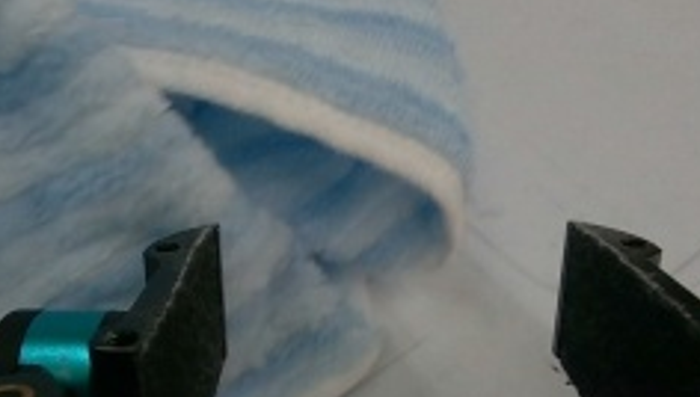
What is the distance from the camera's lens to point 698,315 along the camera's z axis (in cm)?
7.0

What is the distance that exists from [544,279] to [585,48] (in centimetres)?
9.5

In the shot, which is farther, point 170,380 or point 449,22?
point 449,22

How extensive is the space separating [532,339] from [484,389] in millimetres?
18

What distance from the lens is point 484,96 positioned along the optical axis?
7.76 inches

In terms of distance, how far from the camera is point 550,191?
0.577ft

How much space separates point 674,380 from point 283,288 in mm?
75

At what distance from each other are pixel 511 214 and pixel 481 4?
0.091m

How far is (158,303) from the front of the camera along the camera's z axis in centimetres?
7.8

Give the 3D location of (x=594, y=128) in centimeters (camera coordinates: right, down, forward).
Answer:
(7.1, -2.0, 19.2)

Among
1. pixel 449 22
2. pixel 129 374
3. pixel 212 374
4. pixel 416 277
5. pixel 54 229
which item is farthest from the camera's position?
pixel 449 22

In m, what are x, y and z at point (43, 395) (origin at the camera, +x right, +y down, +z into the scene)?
(-0.032, 0.020, 0.064)

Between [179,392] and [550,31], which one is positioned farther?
[550,31]

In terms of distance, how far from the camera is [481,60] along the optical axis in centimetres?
20.8

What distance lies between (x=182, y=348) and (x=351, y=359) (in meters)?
0.063

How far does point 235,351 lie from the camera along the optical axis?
0.402 ft

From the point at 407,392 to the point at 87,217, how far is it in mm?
75

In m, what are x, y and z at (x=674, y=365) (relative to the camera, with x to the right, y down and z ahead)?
(0.036, 0.019, 0.072)

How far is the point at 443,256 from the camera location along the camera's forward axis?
0.158m

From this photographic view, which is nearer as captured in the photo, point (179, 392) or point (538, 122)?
point (179, 392)

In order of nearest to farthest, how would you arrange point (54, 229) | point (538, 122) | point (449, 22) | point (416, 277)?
point (54, 229), point (416, 277), point (538, 122), point (449, 22)

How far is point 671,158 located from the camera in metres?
0.188

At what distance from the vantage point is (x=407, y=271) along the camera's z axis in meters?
0.154
